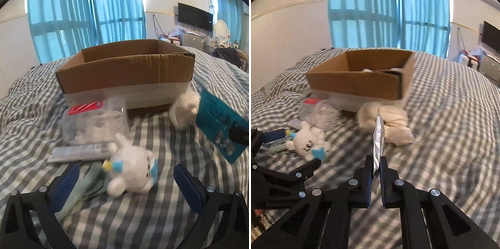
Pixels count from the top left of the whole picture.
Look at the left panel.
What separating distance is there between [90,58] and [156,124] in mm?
246

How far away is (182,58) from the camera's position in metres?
0.132

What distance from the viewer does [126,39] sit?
1801 millimetres

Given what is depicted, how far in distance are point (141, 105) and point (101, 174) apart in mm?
120

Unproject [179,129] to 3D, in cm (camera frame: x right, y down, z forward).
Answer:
(8.5, 0.8, 17.0)

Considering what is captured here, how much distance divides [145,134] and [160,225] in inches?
4.70

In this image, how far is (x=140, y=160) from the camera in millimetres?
92

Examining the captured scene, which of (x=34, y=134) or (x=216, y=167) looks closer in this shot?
(x=216, y=167)

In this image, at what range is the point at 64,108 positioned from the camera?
0.226 metres

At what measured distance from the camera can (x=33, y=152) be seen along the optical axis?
0.471ft

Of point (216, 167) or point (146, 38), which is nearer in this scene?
point (216, 167)

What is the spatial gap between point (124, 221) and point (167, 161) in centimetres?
9.0

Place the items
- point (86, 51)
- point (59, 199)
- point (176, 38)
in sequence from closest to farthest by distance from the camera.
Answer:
point (59, 199) → point (86, 51) → point (176, 38)

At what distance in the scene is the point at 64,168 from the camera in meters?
0.135

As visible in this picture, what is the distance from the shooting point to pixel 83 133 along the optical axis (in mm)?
146

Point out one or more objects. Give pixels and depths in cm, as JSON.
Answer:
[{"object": "white plush toy", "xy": [132, 166], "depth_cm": 8.7}, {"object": "open cardboard box", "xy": [124, 70], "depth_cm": 14.2}, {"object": "flat grey sachet", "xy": [78, 151], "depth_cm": 14.2}, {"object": "crumpled white bag", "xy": [184, 111], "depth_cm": 14.8}, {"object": "flat silver-and-teal foil packet", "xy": [218, 124], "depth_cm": 10.5}, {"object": "red label", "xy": [85, 108], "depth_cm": 14.3}]

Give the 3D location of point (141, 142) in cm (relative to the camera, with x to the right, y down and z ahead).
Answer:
(2.3, 2.4, 15.5)

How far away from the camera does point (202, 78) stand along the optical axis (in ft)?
0.813
